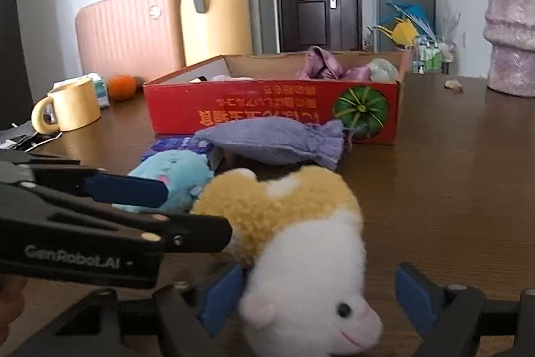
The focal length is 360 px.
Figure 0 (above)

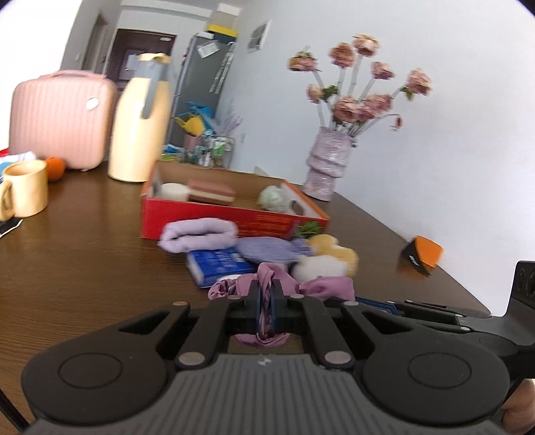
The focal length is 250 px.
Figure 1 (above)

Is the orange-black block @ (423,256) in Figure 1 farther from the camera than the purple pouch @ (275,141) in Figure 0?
Yes
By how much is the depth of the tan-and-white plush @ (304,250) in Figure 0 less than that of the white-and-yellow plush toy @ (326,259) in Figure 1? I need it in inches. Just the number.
8.0
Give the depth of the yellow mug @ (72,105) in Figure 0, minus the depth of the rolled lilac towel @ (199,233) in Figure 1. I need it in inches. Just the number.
6.9
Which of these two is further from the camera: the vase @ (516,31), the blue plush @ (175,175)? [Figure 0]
vase
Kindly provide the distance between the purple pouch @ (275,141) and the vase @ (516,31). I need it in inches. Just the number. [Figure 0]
20.0
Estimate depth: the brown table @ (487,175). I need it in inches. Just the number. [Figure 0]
12.5
